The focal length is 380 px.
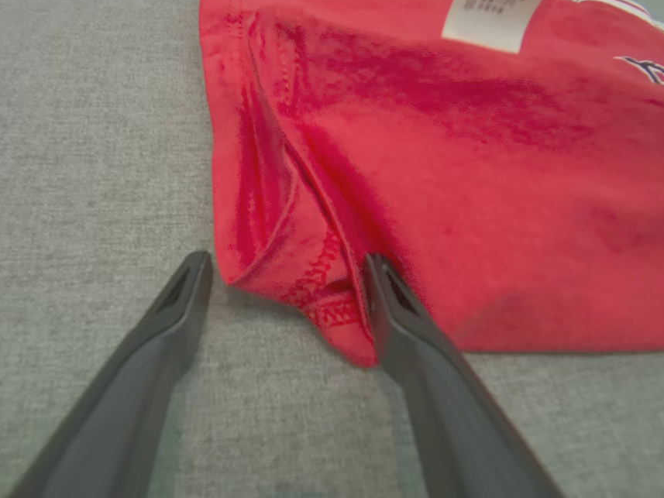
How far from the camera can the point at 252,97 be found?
0.13 metres

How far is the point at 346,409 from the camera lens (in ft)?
0.29

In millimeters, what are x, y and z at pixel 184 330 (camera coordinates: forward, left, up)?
(77, 31, -17)

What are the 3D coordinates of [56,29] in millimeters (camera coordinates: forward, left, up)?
(154, 128, 103)

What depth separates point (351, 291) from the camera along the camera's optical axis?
0.10 metres

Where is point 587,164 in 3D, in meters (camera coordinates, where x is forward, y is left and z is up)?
(0.144, -0.088, 0.030)

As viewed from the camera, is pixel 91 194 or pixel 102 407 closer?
pixel 102 407

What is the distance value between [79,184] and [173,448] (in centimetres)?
8.2

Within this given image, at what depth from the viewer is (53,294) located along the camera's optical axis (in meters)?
0.09

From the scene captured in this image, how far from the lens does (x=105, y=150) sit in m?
0.12

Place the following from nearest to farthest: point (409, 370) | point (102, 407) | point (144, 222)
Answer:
point (102, 407) → point (409, 370) → point (144, 222)

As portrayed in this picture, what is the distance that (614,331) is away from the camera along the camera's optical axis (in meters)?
0.11

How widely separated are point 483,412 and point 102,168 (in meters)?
0.12

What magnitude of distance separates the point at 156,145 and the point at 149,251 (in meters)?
0.04

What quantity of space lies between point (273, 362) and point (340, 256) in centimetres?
3.2

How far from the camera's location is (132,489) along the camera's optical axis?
0.06 m

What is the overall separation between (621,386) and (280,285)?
92 millimetres

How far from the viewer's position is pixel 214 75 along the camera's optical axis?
134mm

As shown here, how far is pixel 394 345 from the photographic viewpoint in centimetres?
8.4

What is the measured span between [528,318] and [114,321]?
0.11m

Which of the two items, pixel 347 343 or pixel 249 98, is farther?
pixel 249 98

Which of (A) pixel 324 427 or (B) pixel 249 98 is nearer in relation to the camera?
(A) pixel 324 427

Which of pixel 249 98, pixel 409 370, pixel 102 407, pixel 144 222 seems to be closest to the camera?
pixel 102 407
